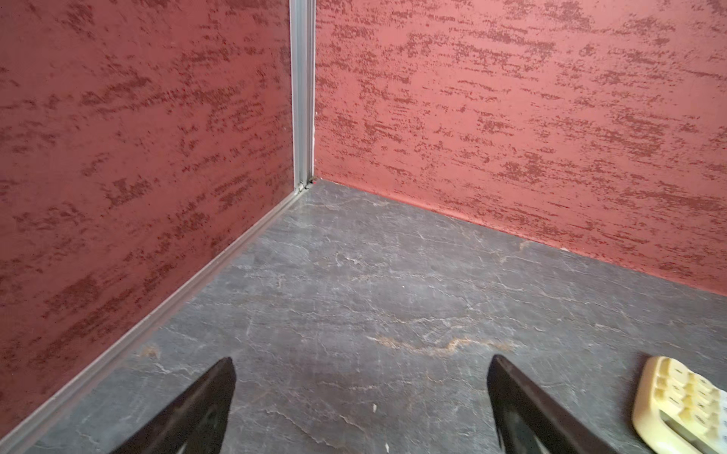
I need to know which is nearer the camera, the spot at column 611, row 371 or the spot at column 650, row 323.

The spot at column 611, row 371

Estimate the camera's range to the spot at column 255, row 61. [cm]

38.8 cm

i need the depth for the spot at column 279, row 263
[cm]

36.1 cm

How far does the camera sit from the spot at column 354, row 383, in cm?

25.2 cm

Estimate the camera's range to the spot at column 432, row 352. [cm]

28.8 cm

Camera distance of the spot at column 620, row 25, in cm?

33.5 cm

What is the direct line distance between the spot at column 650, row 323 and the spot at column 354, row 383, in cm?

42.9 cm

If you measured straight from the spot at column 620, row 25 to the spot at column 432, row 352 with a ruler, what would you get, in cm?

46.2 cm

